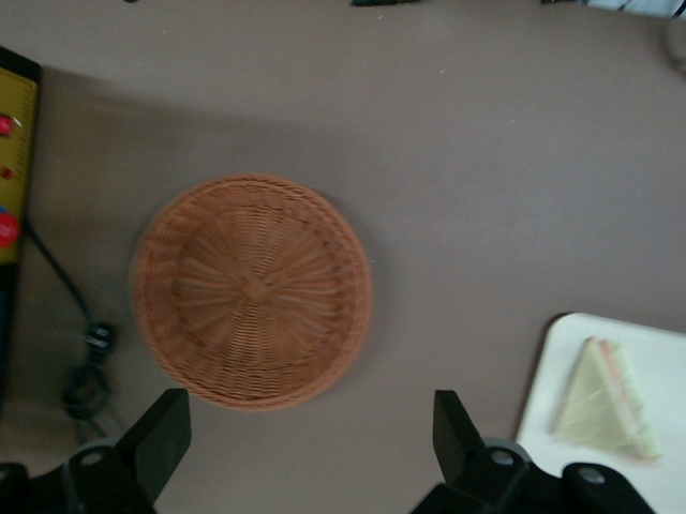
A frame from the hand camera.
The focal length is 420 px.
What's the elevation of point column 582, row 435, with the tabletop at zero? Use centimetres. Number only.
0.0
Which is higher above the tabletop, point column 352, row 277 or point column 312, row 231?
point column 352, row 277
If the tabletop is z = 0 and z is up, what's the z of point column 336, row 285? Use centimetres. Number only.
1.7
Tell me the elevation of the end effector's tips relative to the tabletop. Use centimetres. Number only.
39.2
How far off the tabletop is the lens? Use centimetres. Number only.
54.7
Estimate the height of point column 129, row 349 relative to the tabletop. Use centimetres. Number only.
0.0
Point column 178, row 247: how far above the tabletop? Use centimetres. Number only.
2.0
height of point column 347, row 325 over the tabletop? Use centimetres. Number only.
3.5
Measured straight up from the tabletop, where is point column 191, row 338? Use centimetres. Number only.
1.8
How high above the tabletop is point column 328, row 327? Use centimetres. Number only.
1.7
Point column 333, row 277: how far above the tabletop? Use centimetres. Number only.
1.6
